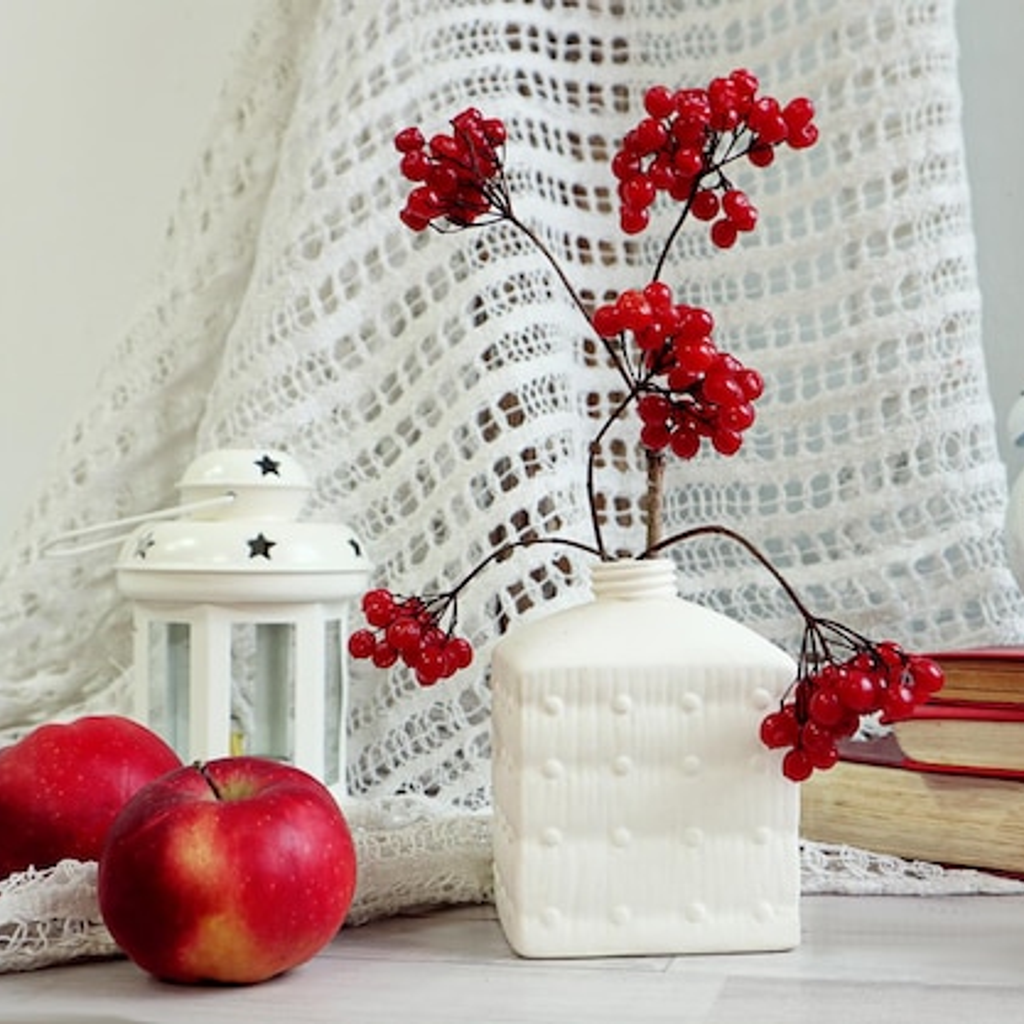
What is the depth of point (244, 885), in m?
0.677
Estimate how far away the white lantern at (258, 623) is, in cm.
97.7
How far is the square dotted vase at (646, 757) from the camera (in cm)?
74.7
